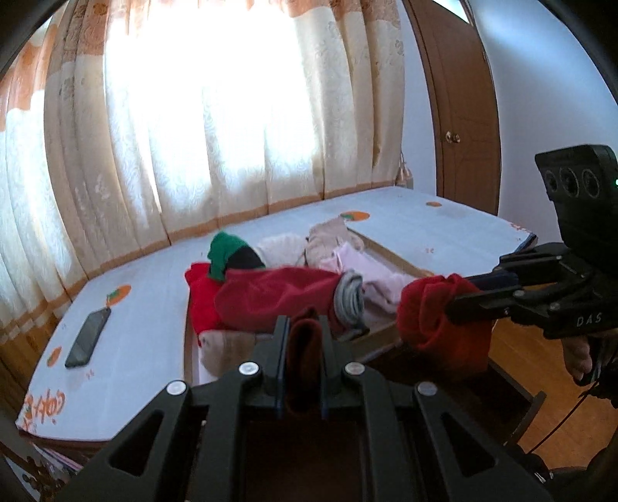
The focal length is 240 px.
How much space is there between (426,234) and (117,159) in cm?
77.7

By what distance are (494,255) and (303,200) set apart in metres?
0.573

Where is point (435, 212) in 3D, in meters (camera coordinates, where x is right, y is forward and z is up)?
(0.350, 0.543, 0.135)

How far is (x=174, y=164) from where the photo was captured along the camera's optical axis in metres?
0.522

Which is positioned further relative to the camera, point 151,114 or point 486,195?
point 486,195

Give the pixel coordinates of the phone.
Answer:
[88, 339]

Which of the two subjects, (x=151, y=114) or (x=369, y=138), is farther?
(x=369, y=138)

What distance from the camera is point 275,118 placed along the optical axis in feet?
1.880

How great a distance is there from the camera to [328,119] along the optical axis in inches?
24.47

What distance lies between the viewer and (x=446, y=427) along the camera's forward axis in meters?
0.049

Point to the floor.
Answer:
[541,347]

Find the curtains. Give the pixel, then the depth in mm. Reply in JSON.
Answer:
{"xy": [216, 115], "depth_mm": 503}

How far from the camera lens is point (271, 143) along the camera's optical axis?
1.992 ft

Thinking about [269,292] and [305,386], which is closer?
[305,386]

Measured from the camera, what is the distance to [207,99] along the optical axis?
18.40 inches

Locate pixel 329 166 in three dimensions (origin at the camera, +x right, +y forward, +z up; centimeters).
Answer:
(8.3, 70.8, 31.2)

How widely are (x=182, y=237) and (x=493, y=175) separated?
187.8cm

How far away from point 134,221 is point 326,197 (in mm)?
612

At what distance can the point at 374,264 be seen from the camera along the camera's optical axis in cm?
28.1

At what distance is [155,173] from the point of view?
1.671 feet
